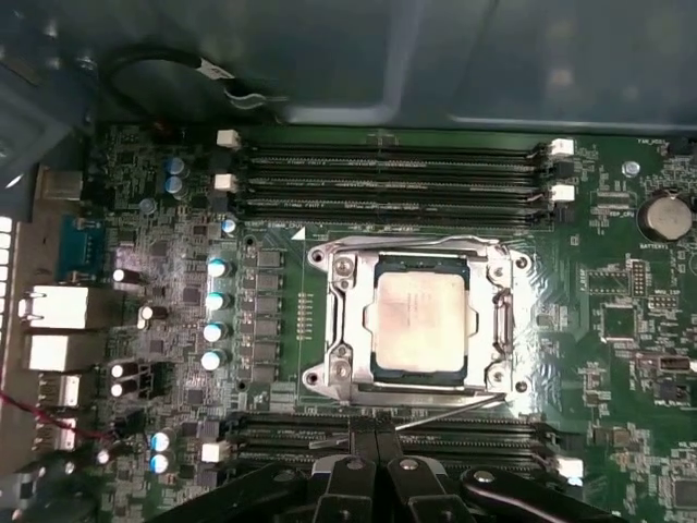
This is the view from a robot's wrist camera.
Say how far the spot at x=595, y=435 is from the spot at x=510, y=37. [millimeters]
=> About 168 mm.
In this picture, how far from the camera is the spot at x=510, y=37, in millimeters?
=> About 138 mm.
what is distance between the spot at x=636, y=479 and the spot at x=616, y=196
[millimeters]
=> About 128 mm.
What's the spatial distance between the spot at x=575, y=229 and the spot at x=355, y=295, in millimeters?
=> About 107 mm.
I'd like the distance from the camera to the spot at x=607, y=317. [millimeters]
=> About 196 mm.
